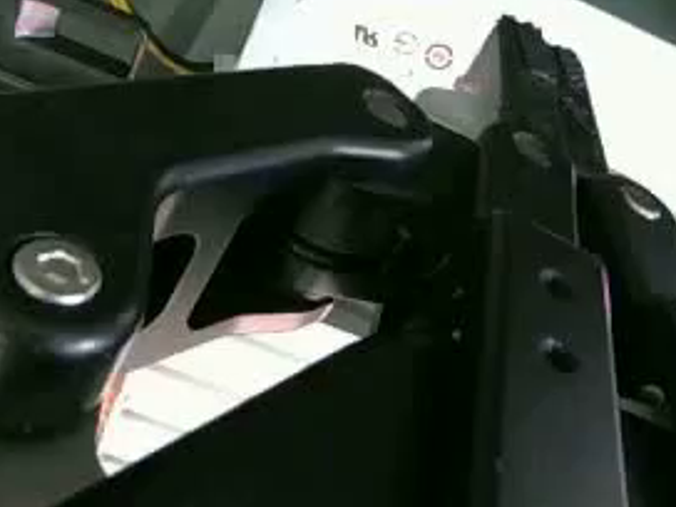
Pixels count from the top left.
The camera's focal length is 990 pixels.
I'd like the distance from the camera to the spot at (446, 207). Answer: 11.3 cm.
I'd like the distance from the camera to the spot at (408, 287). Answer: 11.5 cm.
I'd like the distance from the camera to the spot at (219, 279). Answer: 11.1 cm.
I'd like the distance from the camera to the spot at (334, 296). Answer: 11.4 cm.
I'd like the distance from the camera to the spot at (366, 436). Answer: 7.9 cm.
